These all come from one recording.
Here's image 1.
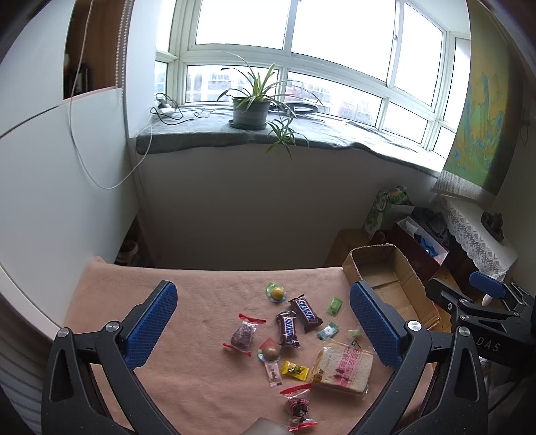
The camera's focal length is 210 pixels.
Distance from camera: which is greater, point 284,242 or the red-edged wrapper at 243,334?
point 284,242
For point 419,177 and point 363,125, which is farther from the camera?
point 363,125
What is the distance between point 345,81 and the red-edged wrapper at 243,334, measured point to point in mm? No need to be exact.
1675
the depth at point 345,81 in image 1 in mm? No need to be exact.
1205
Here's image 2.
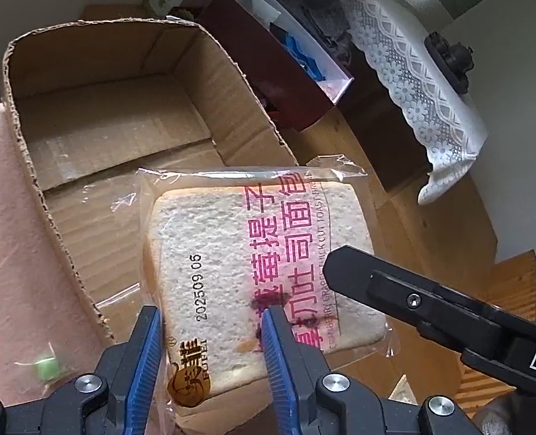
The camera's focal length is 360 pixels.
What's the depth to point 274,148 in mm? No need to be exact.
273
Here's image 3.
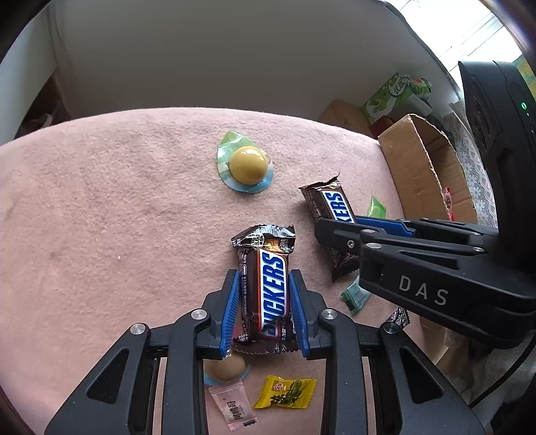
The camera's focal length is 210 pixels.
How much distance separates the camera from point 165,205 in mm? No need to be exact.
125
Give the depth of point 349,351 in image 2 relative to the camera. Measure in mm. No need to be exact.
150
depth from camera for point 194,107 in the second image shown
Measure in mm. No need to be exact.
302
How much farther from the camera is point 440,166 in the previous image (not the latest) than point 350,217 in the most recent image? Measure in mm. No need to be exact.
790
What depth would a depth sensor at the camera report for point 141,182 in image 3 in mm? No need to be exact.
123
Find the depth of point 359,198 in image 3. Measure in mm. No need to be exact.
185
